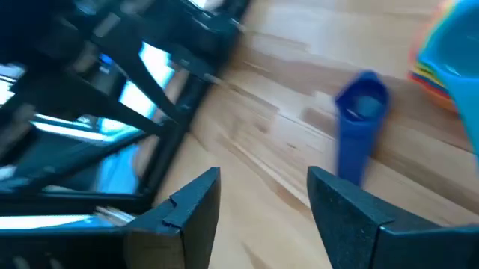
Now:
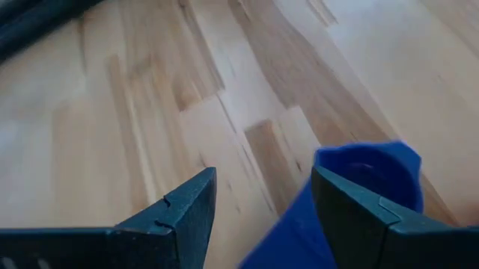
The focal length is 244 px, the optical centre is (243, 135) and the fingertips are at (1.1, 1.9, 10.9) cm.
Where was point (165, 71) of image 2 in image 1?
[246, 121]
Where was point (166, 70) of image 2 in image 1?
[246, 120]
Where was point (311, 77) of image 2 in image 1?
[314, 75]
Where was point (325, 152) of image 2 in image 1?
[338, 99]
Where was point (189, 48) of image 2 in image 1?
[251, 104]
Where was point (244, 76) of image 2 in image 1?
[284, 97]
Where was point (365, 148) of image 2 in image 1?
[354, 83]
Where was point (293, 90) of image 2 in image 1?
[310, 86]
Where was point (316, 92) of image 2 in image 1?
[321, 79]
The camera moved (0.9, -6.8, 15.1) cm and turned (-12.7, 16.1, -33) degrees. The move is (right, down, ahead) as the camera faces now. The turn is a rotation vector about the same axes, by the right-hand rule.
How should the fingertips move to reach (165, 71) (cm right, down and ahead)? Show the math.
In image 1: (246, 121)
Lens distortion: small
Without the rotation = (246, 121) rotated by (12.7, -16.1, 33) degrees = (202, 51)
Disparity in x = 202 - 165 = 37 px
Pixels from centre = 202 - 243 = -41 px
Depth = (focal length * move right - pixels from centre * move ahead) / disparity = (244 * 0.9 - (-41) * 15.1) / 37 = (219.6 - (-619.1)) / 37 = 838.7 / 37 = 22.7 cm
Right of the camera = (x - centre x) * depth / focal length = (165 - 243) * 22.7 / 244 = -7.3 cm
Down from the camera = (y - centre y) * depth / focal length = (71 - 135) * 22.7 / 244 = -6.0 cm
From the fingertips = (right, down, depth) - fingertips = (-7.3, -6.0, 22.7) - (1.1, 1.9, 10.9) = (-8.4, -7.9, 11.8) cm
Would closing now pinch that exact spot? no
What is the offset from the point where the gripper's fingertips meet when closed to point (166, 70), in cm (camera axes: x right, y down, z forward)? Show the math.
In image 1: (246, 120)
Lens distortion: small
Without the rotation = (246, 120) rotated by (12.7, -16.1, 33) degrees = (203, 50)
Disparity in x = 203 - 166 = 37 px
Pixels from centre = 203 - 243 = -40 px
Depth = (focal length * move right - pixels from centre * move ahead) / disparity = (244 * 0.9 - (-40) * 15.1) / 37 = (219.6 - (-604)) / 37 = 823.6 / 37 = 22.3 cm
Right of the camera = (x - centre x) * depth / focal length = (166 - 243) * 22.3 / 244 = -7.0 cm
Down from the camera = (y - centre y) * depth / focal length = (70 - 135) * 22.3 / 244 = -5.9 cm
From the fingertips = (right, down, depth) - fingertips = (-7.0, -5.9, 22.3) - (1.1, 1.9, 10.9) = (-8.1, -7.8, 11.4) cm
Would closing now pinch that exact spot? no
